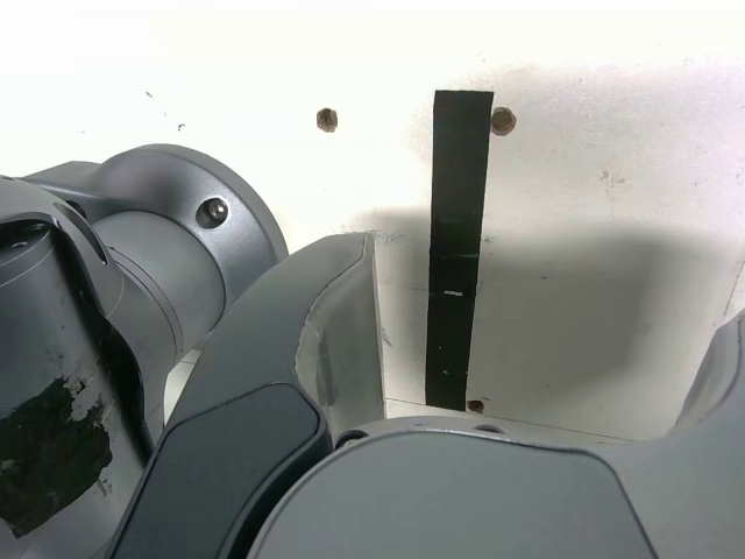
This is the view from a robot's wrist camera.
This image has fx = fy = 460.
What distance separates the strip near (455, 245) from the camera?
0.183m or so.
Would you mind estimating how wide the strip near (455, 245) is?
0.020m
